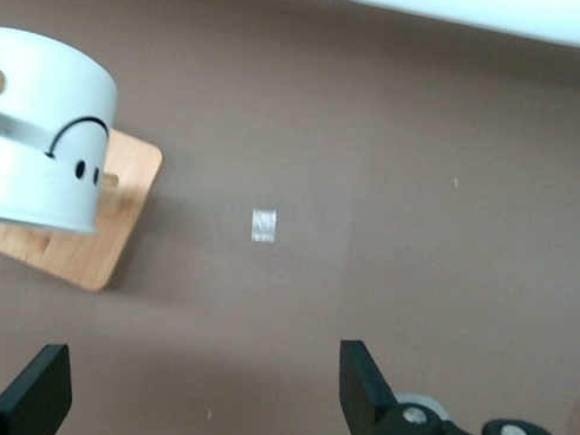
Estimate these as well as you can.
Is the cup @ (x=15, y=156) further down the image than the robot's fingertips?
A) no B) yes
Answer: A
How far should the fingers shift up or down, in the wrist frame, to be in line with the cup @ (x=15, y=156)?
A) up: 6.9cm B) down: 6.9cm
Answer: A
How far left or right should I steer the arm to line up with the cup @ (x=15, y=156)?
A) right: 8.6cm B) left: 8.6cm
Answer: B
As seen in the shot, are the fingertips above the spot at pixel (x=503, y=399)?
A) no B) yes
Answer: B
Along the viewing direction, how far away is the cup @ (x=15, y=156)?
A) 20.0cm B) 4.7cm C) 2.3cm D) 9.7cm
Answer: A
